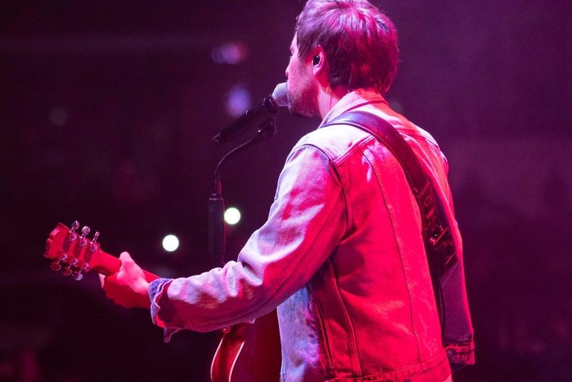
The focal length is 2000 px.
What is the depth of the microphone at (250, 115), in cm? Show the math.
Edge pixels: (215, 144), (287, 86)
Real size across the line of sight ≈ 19.2 cm
Size in pixels = √((287 - 215)² + (144 - 86)²) = 92 px
Depth = focal length · real size / size in pixels = 2000 · 19.2 / 92 = 417.4 cm
